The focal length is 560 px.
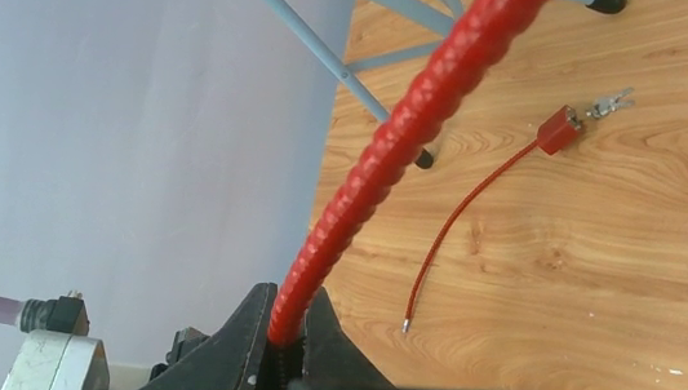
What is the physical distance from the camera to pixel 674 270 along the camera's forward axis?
15.63 inches

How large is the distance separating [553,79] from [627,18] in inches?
2.89

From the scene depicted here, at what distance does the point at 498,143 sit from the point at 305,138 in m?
0.378

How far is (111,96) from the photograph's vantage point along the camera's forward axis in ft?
2.339

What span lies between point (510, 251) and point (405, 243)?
14.5 centimetres

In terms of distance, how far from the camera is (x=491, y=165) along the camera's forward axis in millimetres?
558

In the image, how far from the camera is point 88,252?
701 mm

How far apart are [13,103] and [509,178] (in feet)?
1.892

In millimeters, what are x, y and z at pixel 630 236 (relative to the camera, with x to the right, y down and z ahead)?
(214, 32, 429)

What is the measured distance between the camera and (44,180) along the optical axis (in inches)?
26.40

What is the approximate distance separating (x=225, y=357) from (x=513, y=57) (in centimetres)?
54.0

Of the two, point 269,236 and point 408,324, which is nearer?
point 408,324

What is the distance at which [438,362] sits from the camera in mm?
549

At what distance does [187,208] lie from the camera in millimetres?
771

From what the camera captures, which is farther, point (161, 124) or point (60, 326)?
point (161, 124)

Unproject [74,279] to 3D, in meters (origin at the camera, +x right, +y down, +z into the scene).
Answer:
(-0.352, 0.110, 0.691)

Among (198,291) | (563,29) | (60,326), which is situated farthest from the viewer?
(198,291)

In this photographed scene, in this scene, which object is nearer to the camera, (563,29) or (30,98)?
(563,29)

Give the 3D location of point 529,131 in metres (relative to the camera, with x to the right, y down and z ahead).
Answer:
(0.171, -0.058, 0.530)

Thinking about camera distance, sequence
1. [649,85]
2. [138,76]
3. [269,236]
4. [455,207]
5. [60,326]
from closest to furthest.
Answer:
[60,326]
[649,85]
[455,207]
[138,76]
[269,236]

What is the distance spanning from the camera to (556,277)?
0.469 meters

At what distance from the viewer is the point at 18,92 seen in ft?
2.146

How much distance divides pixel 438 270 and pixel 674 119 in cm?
25.1
